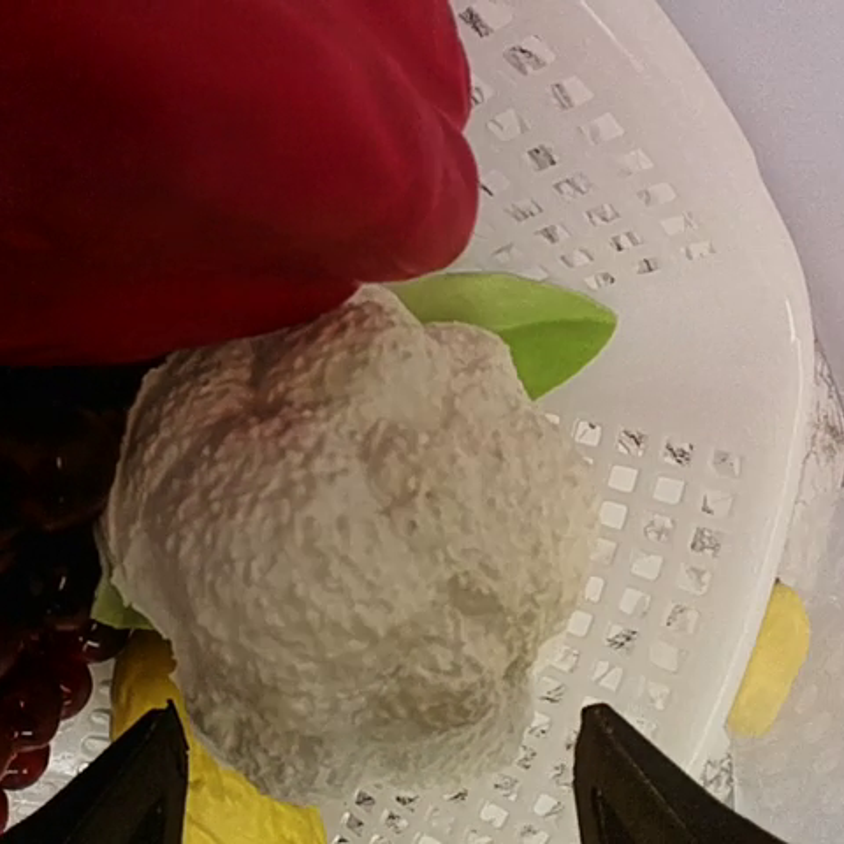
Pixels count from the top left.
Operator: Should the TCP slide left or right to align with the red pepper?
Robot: Left
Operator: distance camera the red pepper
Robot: About 0.040 m
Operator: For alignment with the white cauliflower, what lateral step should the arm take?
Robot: 0.004 m to the left
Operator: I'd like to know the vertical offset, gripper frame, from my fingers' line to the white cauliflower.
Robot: 0.046 m up
